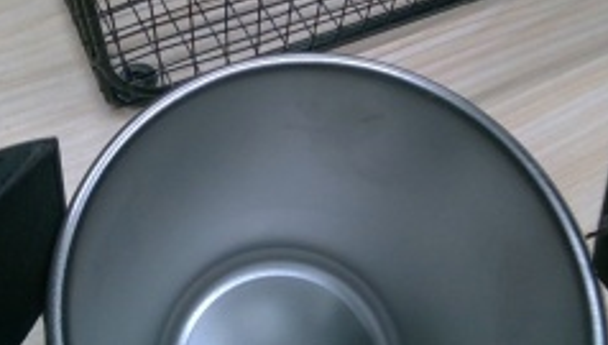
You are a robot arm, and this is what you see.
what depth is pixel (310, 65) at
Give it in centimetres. 9.8 centimetres.
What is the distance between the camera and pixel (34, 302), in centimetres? 8.0 centimetres.
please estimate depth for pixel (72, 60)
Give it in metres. 0.223 metres.
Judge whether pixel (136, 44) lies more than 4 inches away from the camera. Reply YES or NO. YES.
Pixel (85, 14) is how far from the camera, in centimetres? 16.3 centimetres.
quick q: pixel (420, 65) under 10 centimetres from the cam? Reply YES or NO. NO.
